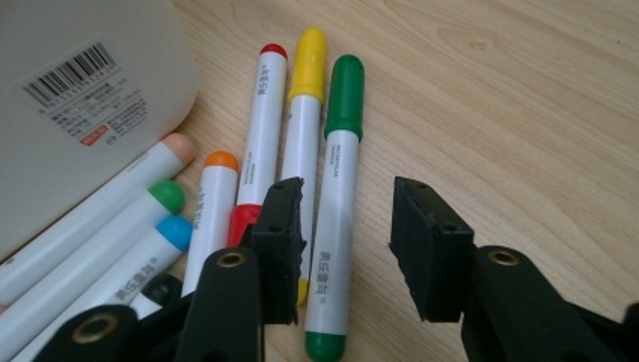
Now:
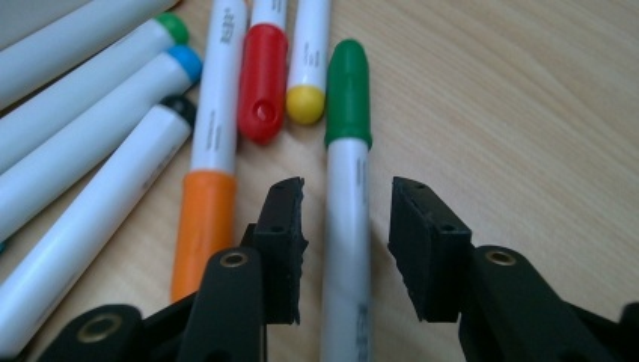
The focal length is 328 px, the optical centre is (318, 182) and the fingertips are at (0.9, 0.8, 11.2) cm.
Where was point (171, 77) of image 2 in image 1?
[159, 256]
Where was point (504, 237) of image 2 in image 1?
out of view
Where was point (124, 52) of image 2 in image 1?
[120, 227]
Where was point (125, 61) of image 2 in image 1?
[119, 237]
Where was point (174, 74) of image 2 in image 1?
[161, 252]
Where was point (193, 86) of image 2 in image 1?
[182, 255]
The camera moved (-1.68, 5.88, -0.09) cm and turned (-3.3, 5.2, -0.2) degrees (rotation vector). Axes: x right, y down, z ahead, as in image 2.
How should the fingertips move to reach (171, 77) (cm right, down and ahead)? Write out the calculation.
In image 1: (159, 256)
Lens distortion: small
Corrected for the turn = (159, 256) rotated by (3.3, -5.2, 0.2) degrees = (122, 239)
Shift in y = 239 - 77 = 162 px
Pixels from centre = 239 - 182 = 57 px
Depth = (focal length · move down - pixels from centre · move ahead) / shift = (328 · 5.88 - 57 · (-0.09)) / 162 = (1928.64 - (-5.13)) / 162 = 1933.77 / 162 = 11.9 cm
Right of the camera = (x - centre x) · depth / focal length = (171 - 318) · 11.9 / 328 = -5.3 cm
Down from the camera = (y - centre y) · depth / focal length = (77 - 182) · 11.9 / 328 = -3.8 cm
Offset = (right, down, depth) - fingertips = (-5.3, -3.8, 11.9) - (0.9, 0.8, 11.2) = (-6.2, -4.6, 0.7) cm
Between the fingers? no
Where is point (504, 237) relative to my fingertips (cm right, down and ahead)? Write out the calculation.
In image 1: out of view, so can't triangulate
Depth by eye ≈ 11.9 cm
Right of the camera = (x - centre x) · depth / focal length = (504 - 318) · 11.9 / 328 = 6.7 cm
Down from the camera = (y - centre y) · depth / focal length = (237 - 182) · 11.9 / 328 = 2.0 cm
Offset = (right, down, depth) - fingertips = (6.7, 2.0, 11.9) - (0.9, 0.8, 11.2) = (5.8, 1.2, 0.7) cm
Between the fingers? no
